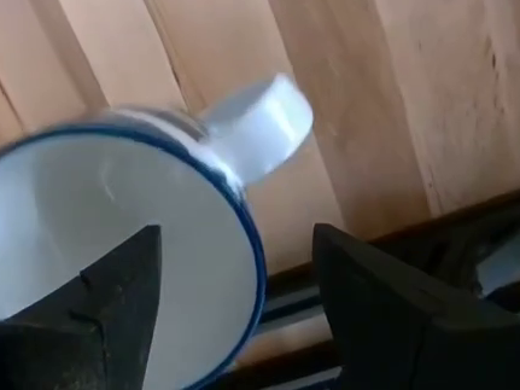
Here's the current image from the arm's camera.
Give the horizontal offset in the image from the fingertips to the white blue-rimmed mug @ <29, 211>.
6.3cm left

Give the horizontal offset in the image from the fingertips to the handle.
0.4cm right

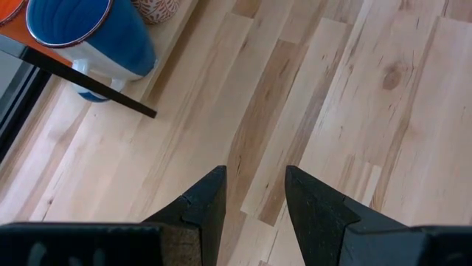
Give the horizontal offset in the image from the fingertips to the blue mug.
13.1cm left

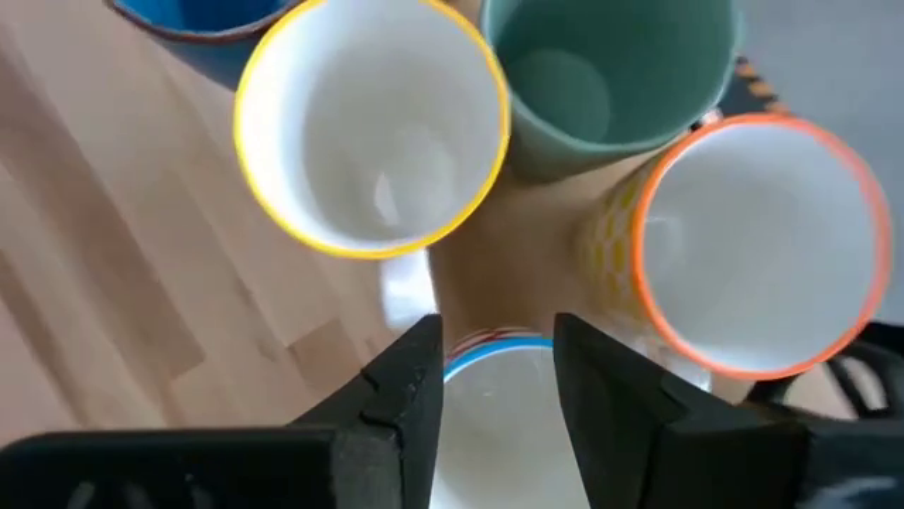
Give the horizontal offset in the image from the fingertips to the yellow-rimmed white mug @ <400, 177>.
4.3cm left

